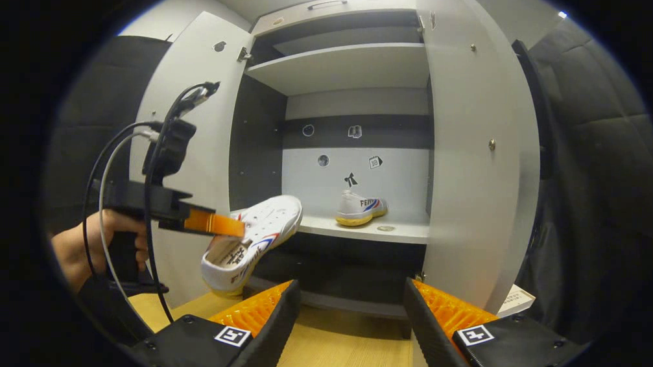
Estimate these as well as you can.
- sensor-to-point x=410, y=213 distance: 22 in
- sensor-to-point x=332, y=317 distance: 18 in
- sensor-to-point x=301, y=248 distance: 27 in
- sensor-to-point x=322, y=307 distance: 14 in
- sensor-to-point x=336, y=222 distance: 18 in
